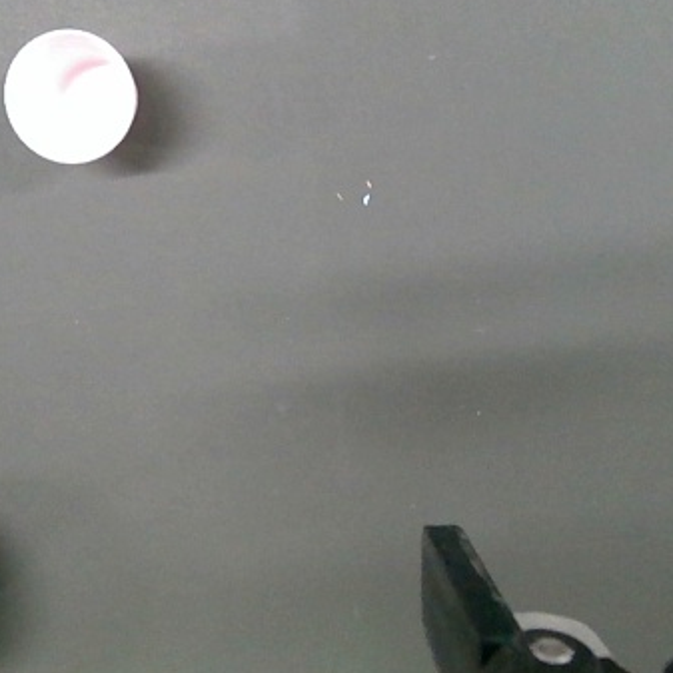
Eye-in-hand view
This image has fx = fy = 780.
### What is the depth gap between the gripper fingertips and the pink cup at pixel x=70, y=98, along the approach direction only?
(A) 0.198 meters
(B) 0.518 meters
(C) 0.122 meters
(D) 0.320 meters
(D)

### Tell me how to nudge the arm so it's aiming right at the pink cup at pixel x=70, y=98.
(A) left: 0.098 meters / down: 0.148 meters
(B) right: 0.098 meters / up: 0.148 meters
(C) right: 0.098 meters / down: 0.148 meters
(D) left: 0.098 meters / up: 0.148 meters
(D)

